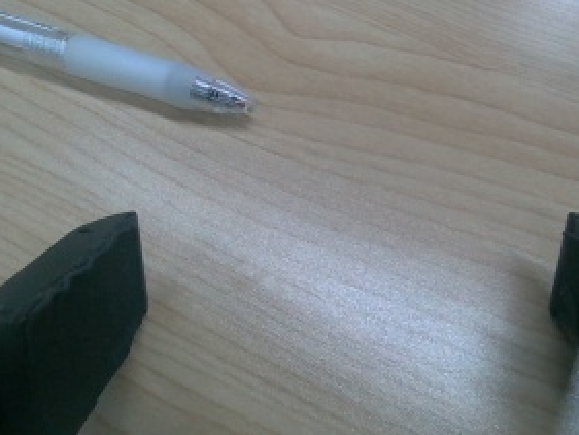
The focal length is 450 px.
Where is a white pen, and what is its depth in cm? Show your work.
Location: (83, 56)
Edges: (55, 69), (65, 31)
Apparent span = √((65 - 55)² + (69 - 31)²) = 39 px
True span ≈ 1.1 cm
Distance = focal length × true span / apparent span = 450 × 1.1 / 39 = 12.7 cm
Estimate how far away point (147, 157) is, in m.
0.118
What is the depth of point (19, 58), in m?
0.134
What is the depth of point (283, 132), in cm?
12.2
